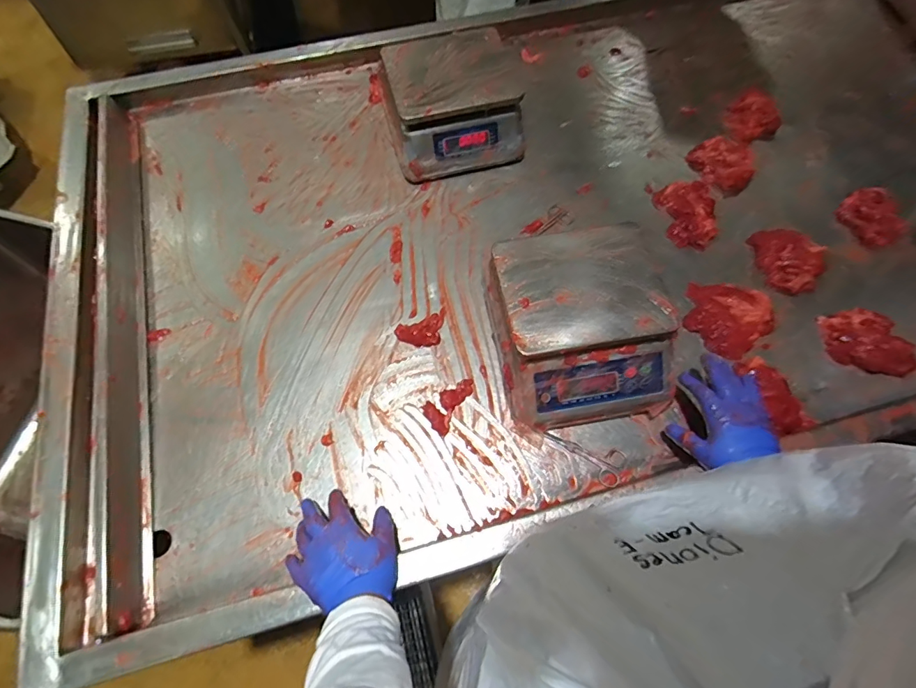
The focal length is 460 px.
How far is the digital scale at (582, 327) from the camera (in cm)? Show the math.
Opposite edges: (580, 230), (580, 424)
True size: about 28.3 cm
Apparent size = 424 - 230 = 194 px
Depth = focal length * true size / apparent size = 460 * 28.3 / 194 = 67.1 cm
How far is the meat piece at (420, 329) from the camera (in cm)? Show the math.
Opposite edges: (394, 334), (443, 318)
True size: about 8.4 cm
Apparent size = sqrt((443 - 394)^2 + (334 - 318)^2) = 52 px
Depth = focal length * true size / apparent size = 460 * 8.4 / 52 = 74.3 cm
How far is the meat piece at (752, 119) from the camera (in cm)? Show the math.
Opposite edges: (723, 119), (781, 119)
True size: about 10.9 cm
Apparent size = 781 - 723 = 58 px
Depth = focal length * true size / apparent size = 460 * 10.9 / 58 = 86.4 cm
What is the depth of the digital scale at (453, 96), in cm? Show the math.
Opposite edges: (444, 34), (473, 171)
True size: about 26.1 cm
Apparent size = sqrt((473 - 444)^2 + (171 - 34)^2) = 140 px
Depth = focal length * true size / apparent size = 460 * 26.1 / 140 = 85.8 cm
